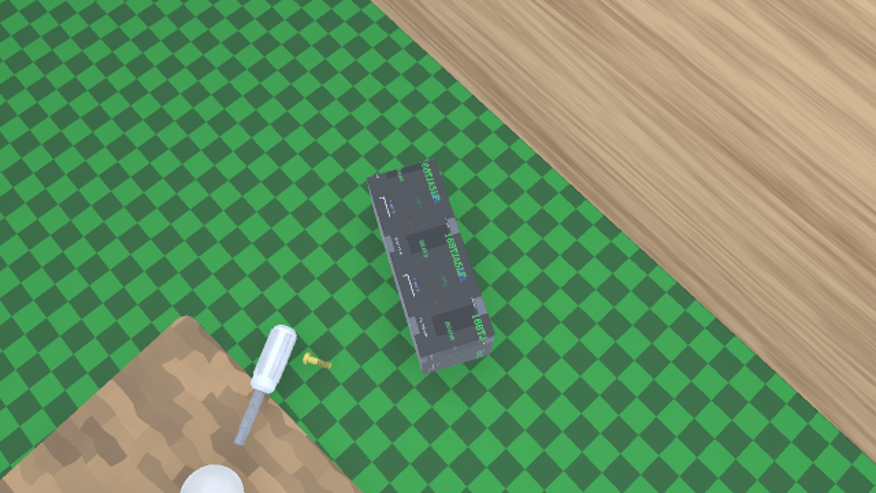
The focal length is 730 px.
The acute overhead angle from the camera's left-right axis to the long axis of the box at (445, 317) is 73°.
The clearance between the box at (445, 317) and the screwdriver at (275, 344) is 8 cm.
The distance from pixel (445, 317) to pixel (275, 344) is 13 cm.
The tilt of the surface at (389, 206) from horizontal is 0°.
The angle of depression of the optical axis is 69°.
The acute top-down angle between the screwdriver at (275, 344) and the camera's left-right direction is 72°.
